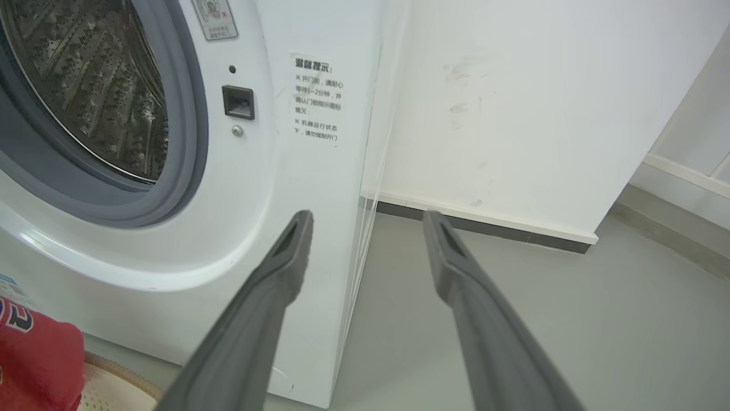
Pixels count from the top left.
Pixel x=352, y=95 has a depth from the camera of 17.1 centimetres.
Given pixel x=321, y=330 and the white wall at x=513, y=114, the farther one from the lens is the white wall at x=513, y=114.
A straight line from the white wall at x=513, y=114 to the washing machine at x=274, y=170 would be 72.1 centimetres long.
The estimated depth of the washing machine at x=274, y=170 from the camera is 21.2 centimetres.
Between pixel x=93, y=96 and pixel x=413, y=147, the one that comes first in depth is pixel x=93, y=96.
Of pixel x=126, y=68 and pixel x=189, y=143, the one farther from the camera is pixel x=126, y=68.
In this image, the depth of pixel x=340, y=372 is roughly 51.6 centimetres.
The straight-line distance between pixel x=189, y=143 and pixel x=321, y=330 is 23.2 centimetres.
